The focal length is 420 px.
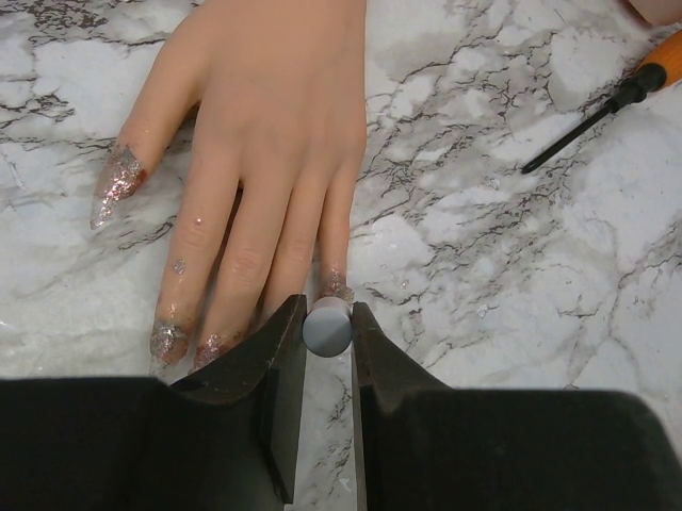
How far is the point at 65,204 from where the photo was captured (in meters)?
0.15

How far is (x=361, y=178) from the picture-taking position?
197mm

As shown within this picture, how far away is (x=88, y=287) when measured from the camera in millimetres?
152

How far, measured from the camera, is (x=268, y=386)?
81mm

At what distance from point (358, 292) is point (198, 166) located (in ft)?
0.28

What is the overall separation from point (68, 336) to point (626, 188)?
304 millimetres

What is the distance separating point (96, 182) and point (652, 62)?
320 mm

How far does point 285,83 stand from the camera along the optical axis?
15.2 cm

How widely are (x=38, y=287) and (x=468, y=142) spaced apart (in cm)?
20.3

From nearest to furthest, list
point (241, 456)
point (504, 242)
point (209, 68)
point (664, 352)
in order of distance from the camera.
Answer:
point (241, 456) < point (209, 68) < point (504, 242) < point (664, 352)

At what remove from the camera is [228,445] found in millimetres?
55

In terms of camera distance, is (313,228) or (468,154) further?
(468,154)

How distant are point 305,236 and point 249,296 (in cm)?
3.2

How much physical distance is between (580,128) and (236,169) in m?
0.20

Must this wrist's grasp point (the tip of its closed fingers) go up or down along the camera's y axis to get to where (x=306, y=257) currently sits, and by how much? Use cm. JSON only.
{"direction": "up", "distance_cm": 2.0}

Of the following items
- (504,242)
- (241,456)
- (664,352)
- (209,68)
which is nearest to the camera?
(241,456)

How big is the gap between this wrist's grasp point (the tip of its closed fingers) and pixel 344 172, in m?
0.06

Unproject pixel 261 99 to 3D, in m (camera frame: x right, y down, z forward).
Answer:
(-0.029, -0.058, 0.149)

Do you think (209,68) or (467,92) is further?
(467,92)

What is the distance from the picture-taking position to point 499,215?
0.22 m

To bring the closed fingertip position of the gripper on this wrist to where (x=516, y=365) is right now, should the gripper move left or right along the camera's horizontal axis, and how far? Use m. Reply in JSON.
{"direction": "right", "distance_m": 0.093}

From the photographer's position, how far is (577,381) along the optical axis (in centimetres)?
22.0

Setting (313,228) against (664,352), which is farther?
(664,352)

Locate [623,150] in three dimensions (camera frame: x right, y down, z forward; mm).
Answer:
(178, -70, 262)

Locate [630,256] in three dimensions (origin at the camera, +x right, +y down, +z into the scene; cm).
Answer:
(17.2, -0.3, 24.8)

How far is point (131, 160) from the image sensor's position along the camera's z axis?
0.474ft

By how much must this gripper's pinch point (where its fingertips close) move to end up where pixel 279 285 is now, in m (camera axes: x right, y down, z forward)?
(-0.018, -0.009, 0.012)
